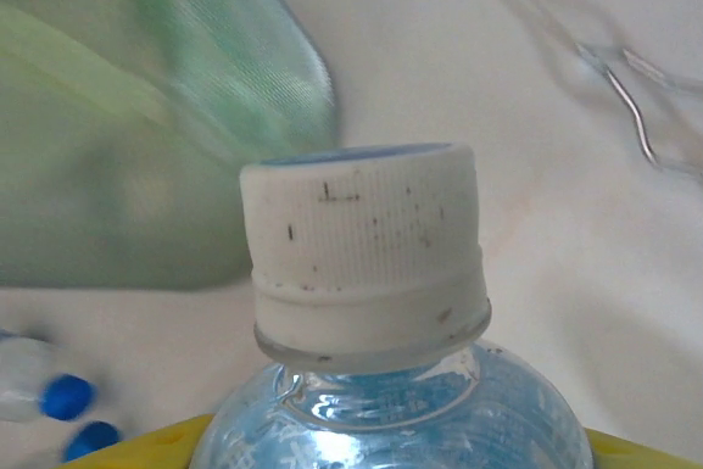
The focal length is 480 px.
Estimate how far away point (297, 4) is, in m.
0.341
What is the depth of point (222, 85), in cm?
19.7
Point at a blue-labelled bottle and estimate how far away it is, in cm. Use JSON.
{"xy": [33, 390], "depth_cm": 33.3}
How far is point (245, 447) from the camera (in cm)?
6.8
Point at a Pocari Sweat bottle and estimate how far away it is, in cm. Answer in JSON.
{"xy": [396, 442], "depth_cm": 6.3}
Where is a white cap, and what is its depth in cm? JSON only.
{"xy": [361, 233], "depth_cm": 6.0}
